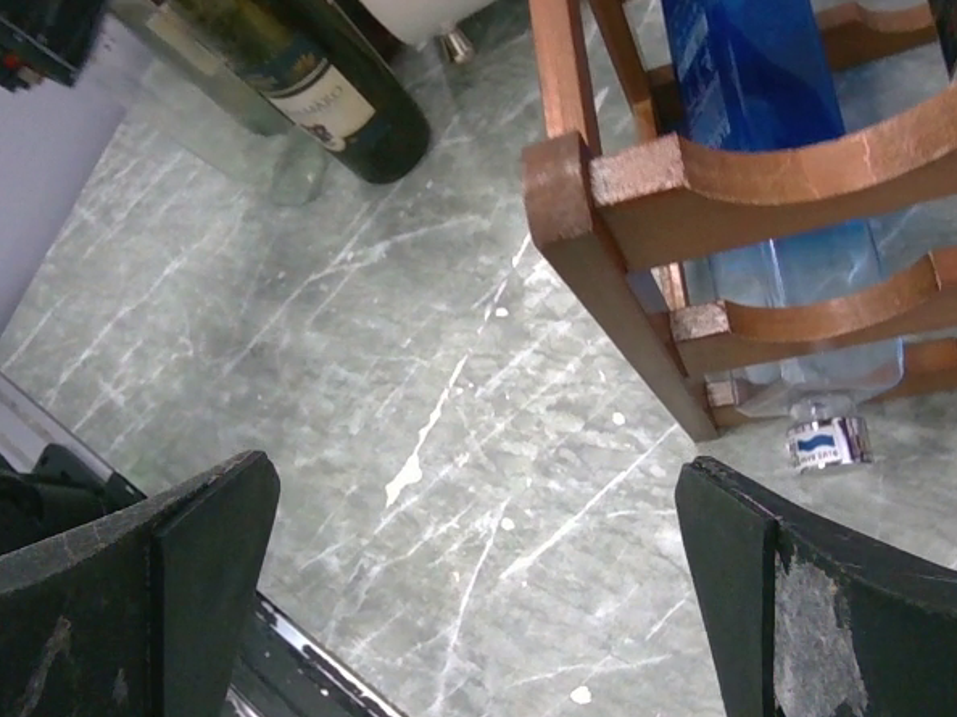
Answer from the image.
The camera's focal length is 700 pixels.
(1) Versus the wine rack located at (774, 169), is the blue bottle located at (756, 97) closer or farther in camera depth?
Solution: farther
(2) To line up with the wine rack located at (774, 169), should the gripper head left or head right?
Solution: right
(3) Give the horizontal direction the blue bottle located at (756, 97) has to move in to be centred in the image.
Solution: left
